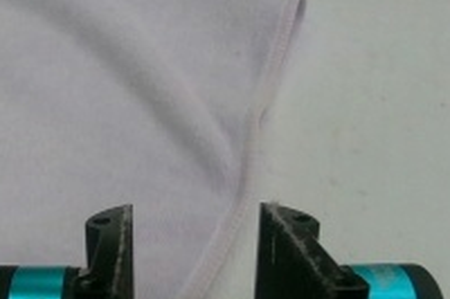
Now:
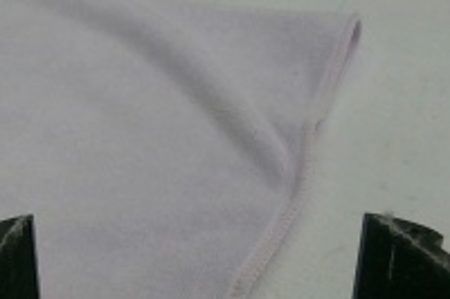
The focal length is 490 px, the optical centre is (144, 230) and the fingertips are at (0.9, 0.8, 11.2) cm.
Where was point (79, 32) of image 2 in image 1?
[0, 11]
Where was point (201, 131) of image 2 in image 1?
[137, 127]
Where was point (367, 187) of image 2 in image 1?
[317, 183]
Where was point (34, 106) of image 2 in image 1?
out of view
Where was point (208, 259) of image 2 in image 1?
[147, 280]
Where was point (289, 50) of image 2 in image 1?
[230, 28]
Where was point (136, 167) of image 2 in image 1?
[66, 173]
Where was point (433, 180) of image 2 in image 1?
[384, 172]
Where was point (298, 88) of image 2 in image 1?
[241, 72]
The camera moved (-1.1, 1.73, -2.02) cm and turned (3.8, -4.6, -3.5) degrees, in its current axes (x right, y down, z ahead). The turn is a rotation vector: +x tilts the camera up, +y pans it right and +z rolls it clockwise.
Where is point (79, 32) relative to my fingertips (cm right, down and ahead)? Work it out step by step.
In image 1: (0, 11)
Lens distortion: small
Corrected for the turn = (0, 11) rotated by (-3.8, 4.6, 3.5) degrees = (57, 46)
Disparity in x = 57 − 79 = -22 px
Pixels from centre = 57 − 144 = -87 px
Depth = (focal length × move right − pixels from centre × move ahead) / disparity = (490 × (-1.1) − (-87) × (-2.02)) / (-22) = (-539 − 175.74) / (-22) = -714.74 / (-22) = 32.5 cm
Right of the camera = (x − centre x) × depth / focal length = (79 − 144) × 32.5 / 490 = -4.3 cm
Down from the camera = (y − centre y) × depth / focal length = (32 − 230) × 32.5 / 490 = -13.1 cm
From the fingertips = (right, down, depth) − fingertips = (-4.3, -13.1, 32.5) − (0.9, 0.8, 11.2) = (-5.2, -13.9, 21.3) cm
Would closing now pinch that exact spot? no
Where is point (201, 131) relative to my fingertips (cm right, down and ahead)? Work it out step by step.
In image 1: (137, 127)
Lens distortion: small
Corrected for the turn = (137, 127) rotated by (-3.8, 4.6, 3.5) degrees = (181, 161)
Disparity in y = 161 − 131 = 30 px
Pixels from centre = 161 − 230 = -69 px
Depth = (focal length × move down − pixels from centre × move ahead) / disparity = (490 × 1.73 − (-69) × (-2.02)) / 30 = (847.7 − 139.38) / 30 = 708.32 / 30 = 23.6 cm
Right of the camera = (x − centre x) × depth / focal length = (201 − 144) × 23.6 / 490 = 2.7 cm
Down from the camera = (y − centre y) × depth / focal length = (131 − 230) × 23.6 / 490 = -4.8 cm
From the fingertips = (right, down, depth) − fingertips = (2.7, -4.8, 23.6) − (0.9, 0.8, 11.2) = (1.8, -5.6, 12.4) cm
Would closing now pinch that exact spot? no
